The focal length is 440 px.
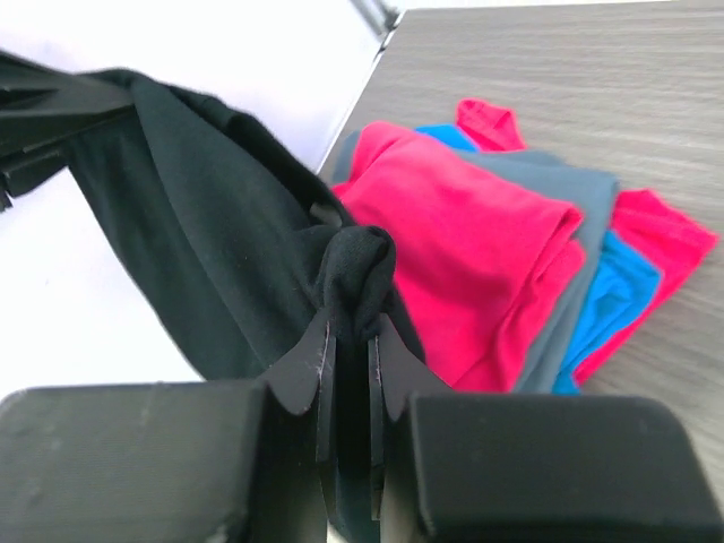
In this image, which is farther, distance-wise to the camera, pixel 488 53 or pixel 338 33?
pixel 338 33

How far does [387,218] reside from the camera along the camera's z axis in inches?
11.62

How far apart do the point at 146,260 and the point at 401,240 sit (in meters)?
0.15

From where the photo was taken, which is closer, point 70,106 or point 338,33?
point 70,106

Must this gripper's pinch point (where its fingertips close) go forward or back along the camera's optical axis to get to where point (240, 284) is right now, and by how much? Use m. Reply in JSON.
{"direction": "forward", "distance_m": 0.041}

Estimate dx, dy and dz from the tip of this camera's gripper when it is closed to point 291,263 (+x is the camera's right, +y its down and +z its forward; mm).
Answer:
(-26, -21, 25)

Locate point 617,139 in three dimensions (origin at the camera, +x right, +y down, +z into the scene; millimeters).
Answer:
(180, -93, 312)

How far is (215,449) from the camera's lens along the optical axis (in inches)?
1.32

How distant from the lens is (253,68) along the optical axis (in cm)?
45.2

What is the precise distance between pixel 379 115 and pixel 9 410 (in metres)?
0.46

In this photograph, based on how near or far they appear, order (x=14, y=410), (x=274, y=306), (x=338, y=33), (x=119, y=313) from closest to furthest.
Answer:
(x=14, y=410) < (x=274, y=306) < (x=119, y=313) < (x=338, y=33)

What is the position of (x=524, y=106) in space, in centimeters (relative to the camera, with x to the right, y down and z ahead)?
(13.3, -13.6, 36.4)

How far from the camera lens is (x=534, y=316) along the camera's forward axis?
235 millimetres

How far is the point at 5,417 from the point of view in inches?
1.30

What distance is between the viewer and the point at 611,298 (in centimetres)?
25.4

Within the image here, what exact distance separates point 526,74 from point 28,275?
46.0 centimetres

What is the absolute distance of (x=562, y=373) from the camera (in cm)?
25.9

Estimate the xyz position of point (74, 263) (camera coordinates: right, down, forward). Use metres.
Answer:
(-0.263, -0.007, 0.399)

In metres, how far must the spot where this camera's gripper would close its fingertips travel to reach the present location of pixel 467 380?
0.12

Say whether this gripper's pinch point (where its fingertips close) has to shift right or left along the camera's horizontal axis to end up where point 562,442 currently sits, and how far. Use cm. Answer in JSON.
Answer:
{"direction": "right", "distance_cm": 1.7}

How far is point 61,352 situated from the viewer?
419 millimetres

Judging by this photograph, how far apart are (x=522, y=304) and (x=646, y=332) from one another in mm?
94

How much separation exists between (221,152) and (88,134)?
78 mm

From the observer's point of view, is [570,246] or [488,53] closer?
[570,246]

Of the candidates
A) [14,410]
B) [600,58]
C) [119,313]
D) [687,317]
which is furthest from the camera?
[119,313]

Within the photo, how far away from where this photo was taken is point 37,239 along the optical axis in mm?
373
